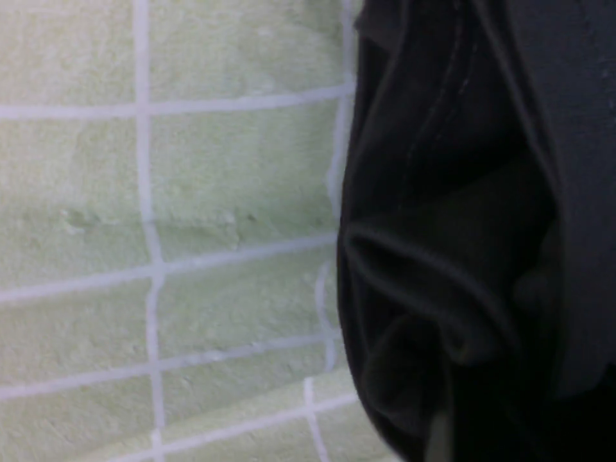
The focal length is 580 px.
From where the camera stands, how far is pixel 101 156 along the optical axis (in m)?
0.123

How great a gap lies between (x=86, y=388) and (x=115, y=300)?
2.7 centimetres

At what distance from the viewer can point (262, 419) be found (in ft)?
0.580

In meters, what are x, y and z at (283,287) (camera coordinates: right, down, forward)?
(-0.007, 0.016, 0.158)

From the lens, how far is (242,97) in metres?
0.131

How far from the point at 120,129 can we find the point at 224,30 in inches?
1.21

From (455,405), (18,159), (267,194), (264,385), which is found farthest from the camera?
(264,385)

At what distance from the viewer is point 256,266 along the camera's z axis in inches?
5.94

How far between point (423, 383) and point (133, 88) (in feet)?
0.277

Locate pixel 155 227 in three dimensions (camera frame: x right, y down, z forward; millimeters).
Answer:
(-36, -1, 135)

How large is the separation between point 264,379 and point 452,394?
8.6cm

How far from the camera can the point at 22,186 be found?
4.70 inches

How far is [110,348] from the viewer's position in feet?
0.474

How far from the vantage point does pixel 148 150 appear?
127mm

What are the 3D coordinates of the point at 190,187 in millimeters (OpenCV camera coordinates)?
(-27, -10, 133)

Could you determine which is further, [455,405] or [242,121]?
[242,121]

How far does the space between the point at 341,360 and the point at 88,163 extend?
9.7cm

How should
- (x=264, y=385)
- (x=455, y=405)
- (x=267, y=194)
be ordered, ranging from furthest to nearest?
(x=264, y=385) → (x=267, y=194) → (x=455, y=405)

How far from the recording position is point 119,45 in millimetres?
116

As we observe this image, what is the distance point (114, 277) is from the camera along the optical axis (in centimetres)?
13.6

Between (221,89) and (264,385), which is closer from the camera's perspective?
(221,89)

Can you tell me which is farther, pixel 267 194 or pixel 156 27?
pixel 267 194

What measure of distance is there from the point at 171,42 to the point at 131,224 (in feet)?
0.136
